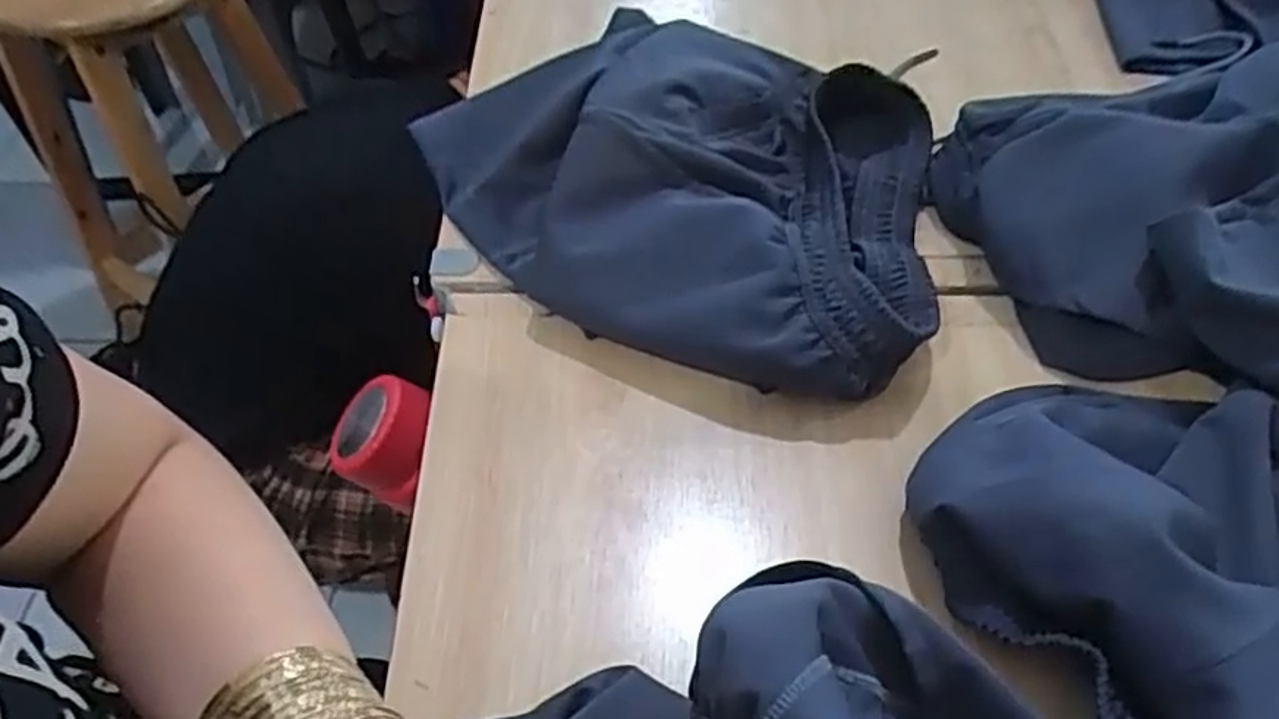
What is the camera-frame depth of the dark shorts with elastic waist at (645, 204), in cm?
56.9
